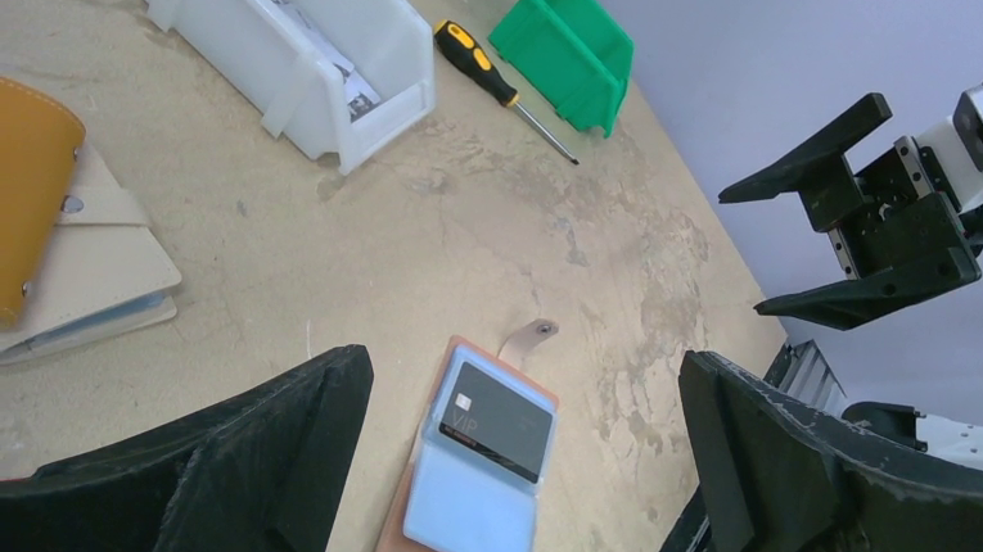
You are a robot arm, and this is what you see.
To get the brown wallet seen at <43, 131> out of the picture by the longest sideways route, do I slide it right or left?
A: right
B: left

A

If the items were numbered upward starting from the bottom of the picture, which of the dark grey card seen at <494, 420> or the brown wallet gets the smaller number?
A: the brown wallet
B: the dark grey card

B

If the dark grey card seen at <494, 420> started tipping sideways toward the brown wallet, which side of the dark grey card seen at <494, 420>, left or right as the camera sees it, would need a brace?
A: right
B: left

B

Were the white bin seen at <206, 1> exchanged with an item placed at the very middle of the picture, in which direction, left or right, would the item be carried?
A: right
B: left

B

For the slowest grab of the white bin seen at <206, 1>, should the gripper parked at the right or left edge of the picture be used?
A: right
B: left

A

If you spun the picture half a turn, which of the dark grey card seen at <494, 420> or the brown wallet would sit lower in the frame?
A: the dark grey card
B: the brown wallet

B

